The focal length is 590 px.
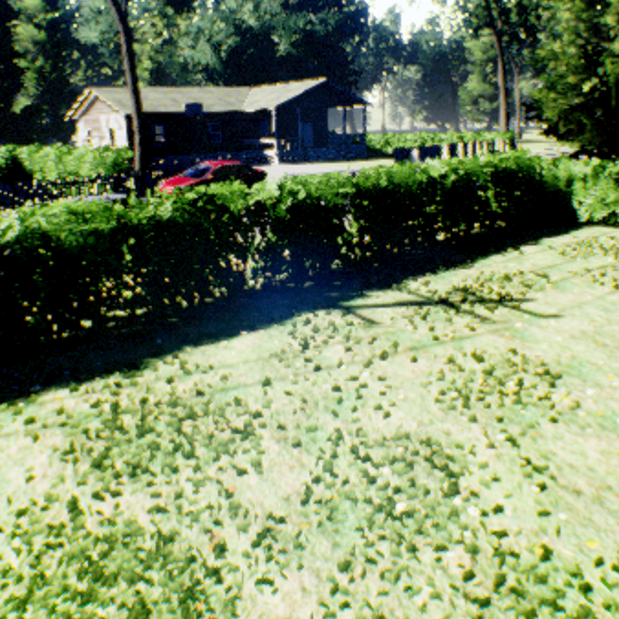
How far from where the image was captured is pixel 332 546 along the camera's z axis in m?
4.80

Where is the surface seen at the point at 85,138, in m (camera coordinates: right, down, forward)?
(-19.23, -14.78, 48.04)

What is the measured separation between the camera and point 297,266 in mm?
11121

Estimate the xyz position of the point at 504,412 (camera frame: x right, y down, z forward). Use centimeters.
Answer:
(207, 103, 658)

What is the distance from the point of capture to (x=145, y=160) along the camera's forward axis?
1112 inches

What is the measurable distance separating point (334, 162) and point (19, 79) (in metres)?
43.7

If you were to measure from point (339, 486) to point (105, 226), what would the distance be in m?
5.33

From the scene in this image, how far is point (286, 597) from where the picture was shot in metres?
4.36

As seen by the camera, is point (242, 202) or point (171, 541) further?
point (242, 202)

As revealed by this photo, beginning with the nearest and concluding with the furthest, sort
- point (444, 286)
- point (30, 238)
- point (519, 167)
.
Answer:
point (30, 238)
point (444, 286)
point (519, 167)

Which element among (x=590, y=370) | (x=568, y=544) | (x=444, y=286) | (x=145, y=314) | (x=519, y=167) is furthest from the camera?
(x=519, y=167)

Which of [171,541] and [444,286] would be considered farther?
[444,286]

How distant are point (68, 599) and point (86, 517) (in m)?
0.82

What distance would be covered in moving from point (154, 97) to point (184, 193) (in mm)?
38541

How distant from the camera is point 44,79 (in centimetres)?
7037

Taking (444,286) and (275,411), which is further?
(444,286)

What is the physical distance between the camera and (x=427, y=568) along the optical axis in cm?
455

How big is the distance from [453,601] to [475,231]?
43.0 ft

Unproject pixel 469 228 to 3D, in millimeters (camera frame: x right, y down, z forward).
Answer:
(3987, -2124, 14529)

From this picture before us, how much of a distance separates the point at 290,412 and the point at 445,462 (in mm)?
1855

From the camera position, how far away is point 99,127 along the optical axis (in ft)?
148

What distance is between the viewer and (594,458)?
5.72 m

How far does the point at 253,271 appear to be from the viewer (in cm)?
1056
